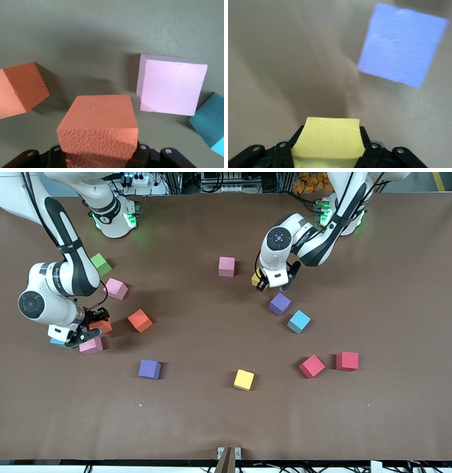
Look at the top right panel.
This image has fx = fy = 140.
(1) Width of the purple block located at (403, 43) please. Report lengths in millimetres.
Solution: ~59 millimetres.
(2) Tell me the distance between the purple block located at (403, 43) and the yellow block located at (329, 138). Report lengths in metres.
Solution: ~0.107 metres.
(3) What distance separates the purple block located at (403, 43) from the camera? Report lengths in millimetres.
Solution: ~113 millimetres.
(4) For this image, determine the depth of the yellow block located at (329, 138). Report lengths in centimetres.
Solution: ~12.7 centimetres.
